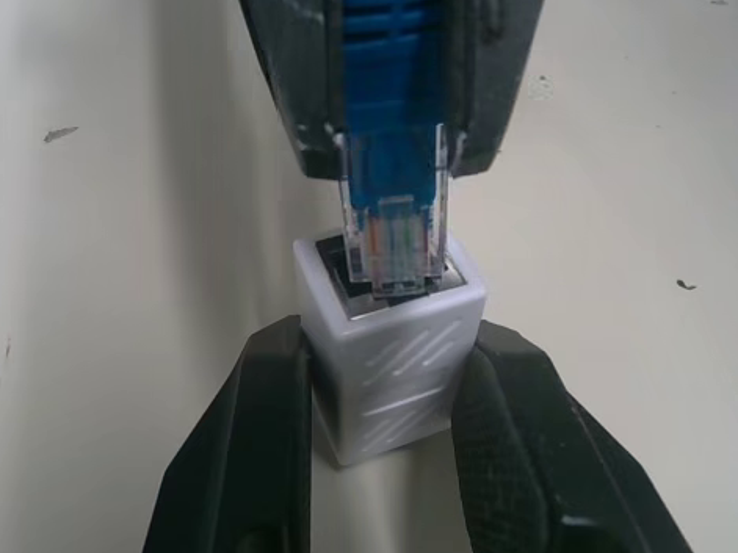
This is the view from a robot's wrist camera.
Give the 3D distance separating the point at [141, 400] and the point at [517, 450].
about 6.4 centimetres
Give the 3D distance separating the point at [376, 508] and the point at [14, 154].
about 10.0 centimetres
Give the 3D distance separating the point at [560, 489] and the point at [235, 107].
about 10.4 centimetres
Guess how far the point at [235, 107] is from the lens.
about 13.4 centimetres
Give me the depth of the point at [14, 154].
about 12.3 centimetres
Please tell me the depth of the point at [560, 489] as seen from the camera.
about 6.2 centimetres
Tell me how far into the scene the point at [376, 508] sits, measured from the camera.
about 9.4 centimetres
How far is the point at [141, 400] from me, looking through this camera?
about 10.1 centimetres
